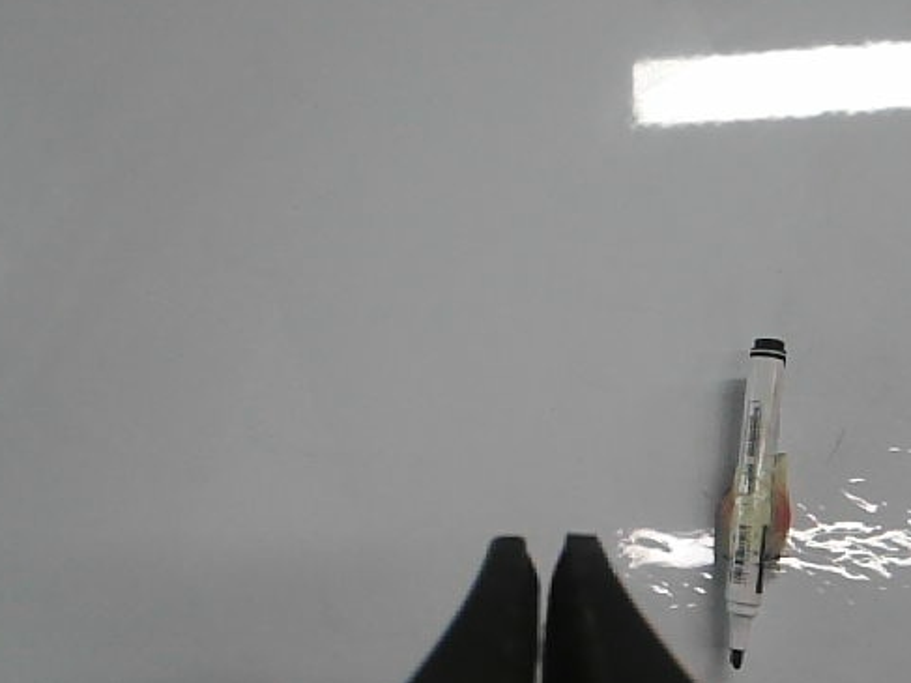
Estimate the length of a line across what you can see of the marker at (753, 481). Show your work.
Actual size ≈ 13.7 cm
Edges: (736, 668), (767, 339)
Size in the image = √((767 - 736)² + (668 - 339)²) = 330 px
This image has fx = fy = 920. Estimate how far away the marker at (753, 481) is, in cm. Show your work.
Distance from the camera = focal length × actual size / size in the image = 920 × 13.7 / 330 = 38.2 cm
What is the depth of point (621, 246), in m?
0.442
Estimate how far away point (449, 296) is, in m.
0.436
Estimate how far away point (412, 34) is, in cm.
47.2
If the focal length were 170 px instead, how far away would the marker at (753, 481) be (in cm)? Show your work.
Distance from the camera = focal length × actual size / size in the image = 170 × 13.7 / 330 = 7.1 cm
